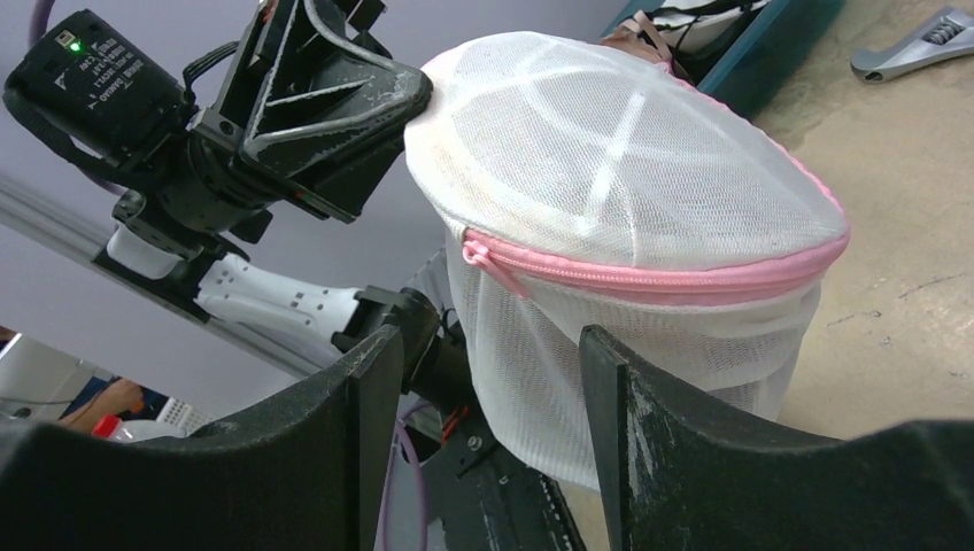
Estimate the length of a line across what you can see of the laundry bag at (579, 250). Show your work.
True size: about 12.9 cm
Endpoints: (450, 290), (816, 179)
Size in the image = sqrt((816 - 450)^2 + (290 - 179)^2) = 382 px
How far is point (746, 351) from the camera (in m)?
0.15
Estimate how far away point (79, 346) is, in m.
0.88
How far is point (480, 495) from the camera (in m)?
0.44
